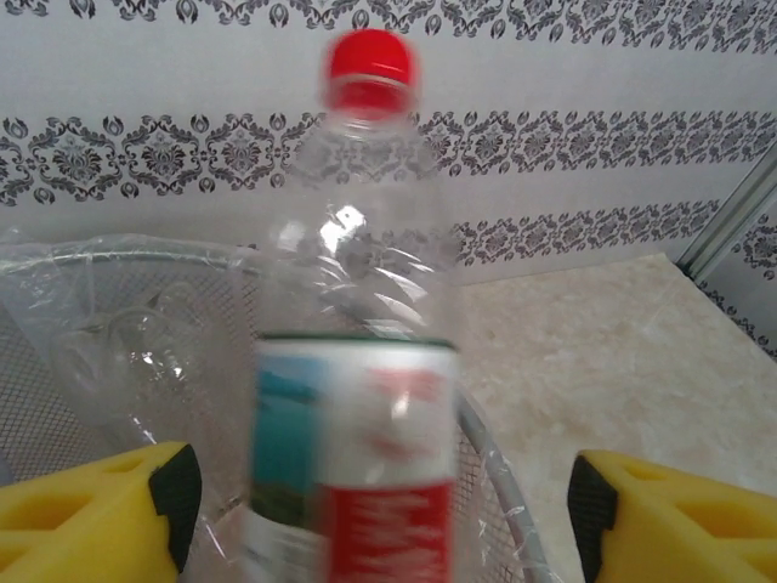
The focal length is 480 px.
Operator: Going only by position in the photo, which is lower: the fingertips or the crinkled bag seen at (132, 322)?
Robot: the fingertips
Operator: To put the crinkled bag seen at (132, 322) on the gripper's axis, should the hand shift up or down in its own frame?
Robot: down
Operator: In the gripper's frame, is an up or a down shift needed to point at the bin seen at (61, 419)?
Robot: down
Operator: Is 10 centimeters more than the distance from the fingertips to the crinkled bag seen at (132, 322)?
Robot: nope
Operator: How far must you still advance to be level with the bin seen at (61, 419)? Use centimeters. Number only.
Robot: 11.3
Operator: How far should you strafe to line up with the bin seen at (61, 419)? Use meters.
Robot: left by 0.160
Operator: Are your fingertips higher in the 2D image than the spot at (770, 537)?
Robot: yep
